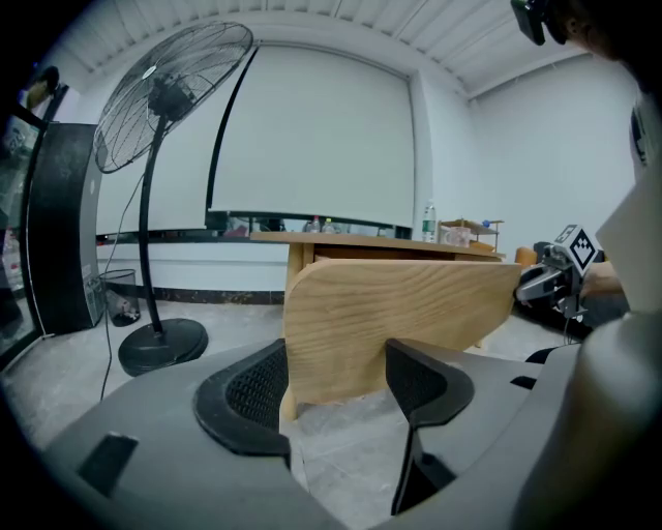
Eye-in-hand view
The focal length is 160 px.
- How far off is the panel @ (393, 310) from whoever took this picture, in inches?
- approximately 3.7 in
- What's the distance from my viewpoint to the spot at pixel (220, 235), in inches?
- approximately 41.7 in
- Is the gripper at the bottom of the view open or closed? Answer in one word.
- Open
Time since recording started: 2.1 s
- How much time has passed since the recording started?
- 2.1 seconds
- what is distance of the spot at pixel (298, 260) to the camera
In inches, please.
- approximately 11.1 in
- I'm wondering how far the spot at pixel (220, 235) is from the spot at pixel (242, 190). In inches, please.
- approximately 15.1 in
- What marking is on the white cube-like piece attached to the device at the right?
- It has a black and white square marker pattern on it.
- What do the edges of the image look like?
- The corners are dark and the view is curved, as with a fisheye lens.
